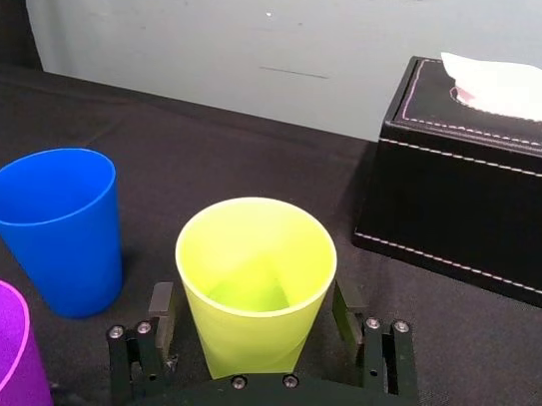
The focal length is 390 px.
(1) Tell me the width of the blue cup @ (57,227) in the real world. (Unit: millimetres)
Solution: 58
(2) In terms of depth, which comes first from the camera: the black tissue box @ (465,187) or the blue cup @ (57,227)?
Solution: blue cup
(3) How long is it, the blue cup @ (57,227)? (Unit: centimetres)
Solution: 9.2
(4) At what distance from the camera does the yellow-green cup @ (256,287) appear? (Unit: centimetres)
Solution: 18.9
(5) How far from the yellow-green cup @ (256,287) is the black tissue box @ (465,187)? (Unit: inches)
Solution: 5.0
